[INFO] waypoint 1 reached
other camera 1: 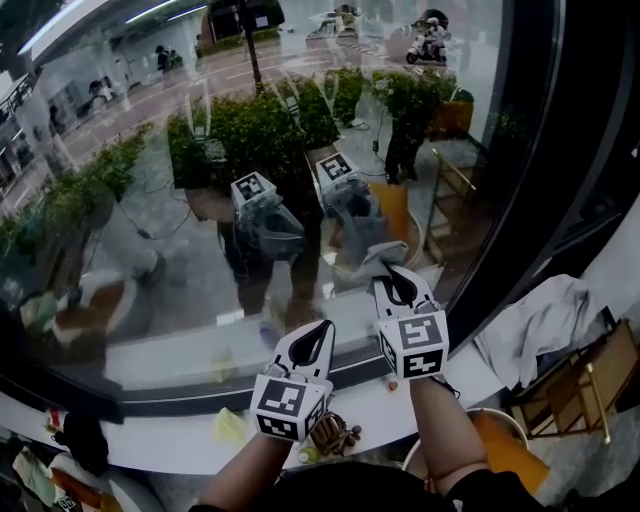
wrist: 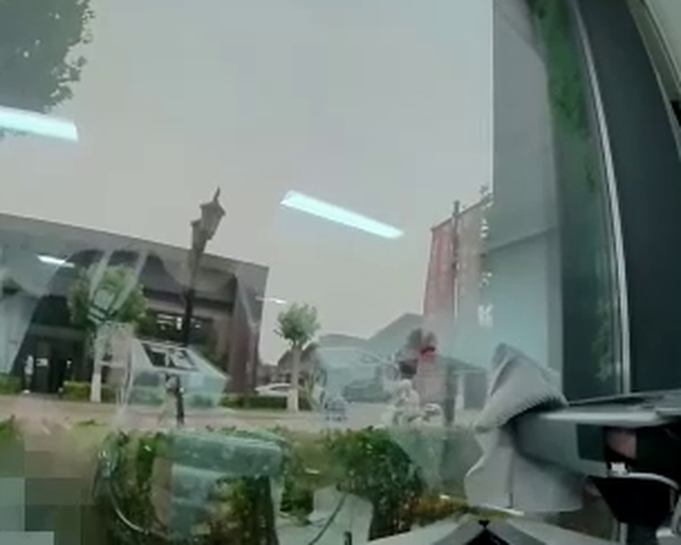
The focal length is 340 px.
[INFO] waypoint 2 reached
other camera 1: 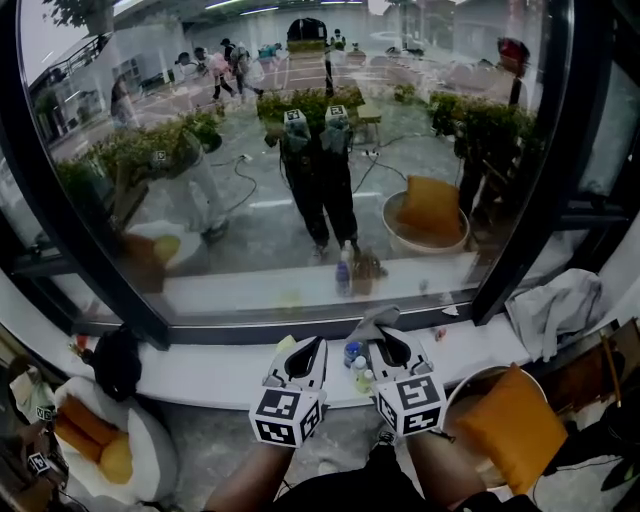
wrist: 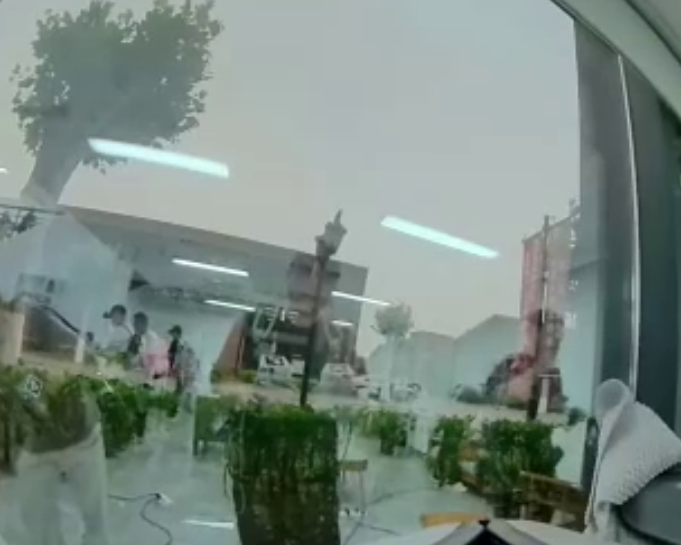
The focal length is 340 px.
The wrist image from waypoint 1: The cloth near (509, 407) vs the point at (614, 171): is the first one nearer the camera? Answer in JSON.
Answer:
{"answer": true}
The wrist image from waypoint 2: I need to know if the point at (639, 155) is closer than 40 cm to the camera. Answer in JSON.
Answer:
{"answer": false}
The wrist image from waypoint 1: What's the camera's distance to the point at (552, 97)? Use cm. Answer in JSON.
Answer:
{"answer_cm": 61.2}
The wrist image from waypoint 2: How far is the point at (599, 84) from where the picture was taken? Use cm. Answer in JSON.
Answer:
{"answer_cm": 100.8}
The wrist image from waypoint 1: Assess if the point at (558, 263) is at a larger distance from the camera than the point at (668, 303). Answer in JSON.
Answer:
{"answer": true}
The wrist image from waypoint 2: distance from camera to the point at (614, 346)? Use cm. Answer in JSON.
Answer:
{"answer_cm": 69.0}
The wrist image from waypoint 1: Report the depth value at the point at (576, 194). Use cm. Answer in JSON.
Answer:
{"answer_cm": 51.0}
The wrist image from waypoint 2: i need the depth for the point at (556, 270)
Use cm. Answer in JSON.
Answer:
{"answer_cm": 87.1}
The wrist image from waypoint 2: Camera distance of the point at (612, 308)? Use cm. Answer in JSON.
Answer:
{"answer_cm": 73.0}
